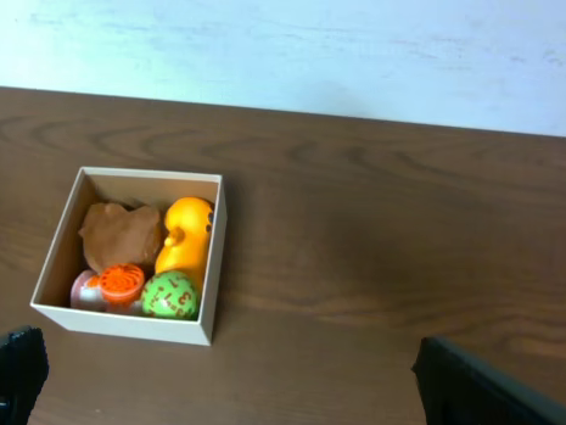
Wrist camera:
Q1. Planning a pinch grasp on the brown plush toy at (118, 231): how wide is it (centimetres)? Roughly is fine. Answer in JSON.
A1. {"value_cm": 10}

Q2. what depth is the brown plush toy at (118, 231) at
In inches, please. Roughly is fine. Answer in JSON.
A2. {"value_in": 19}

